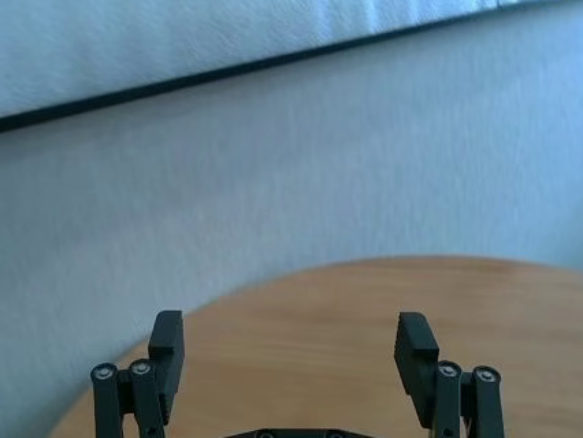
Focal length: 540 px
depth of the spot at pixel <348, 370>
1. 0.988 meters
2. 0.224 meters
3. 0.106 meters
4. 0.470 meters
4. 0.470 meters

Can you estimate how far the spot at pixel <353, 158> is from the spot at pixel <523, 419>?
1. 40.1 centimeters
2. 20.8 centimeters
1. 40.1 centimeters

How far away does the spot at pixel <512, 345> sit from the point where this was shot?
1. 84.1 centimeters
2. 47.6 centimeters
2. 47.6 centimeters

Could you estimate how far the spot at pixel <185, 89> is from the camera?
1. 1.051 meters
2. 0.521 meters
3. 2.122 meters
2. 0.521 meters

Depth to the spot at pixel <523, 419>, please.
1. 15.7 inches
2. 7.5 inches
1. 15.7 inches

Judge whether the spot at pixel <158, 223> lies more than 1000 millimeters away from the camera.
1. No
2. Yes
1. No

